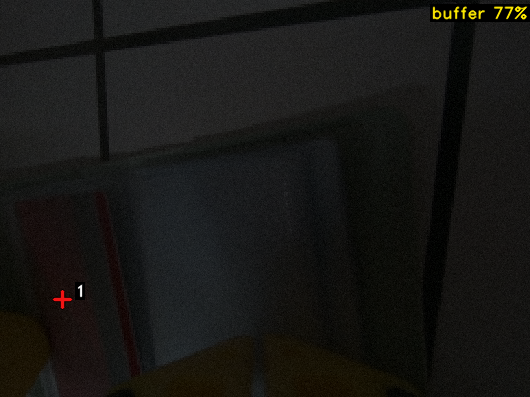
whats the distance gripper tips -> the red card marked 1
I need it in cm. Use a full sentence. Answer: The red card marked 1 lies roughly 7.9 centimeters from the fingertips.
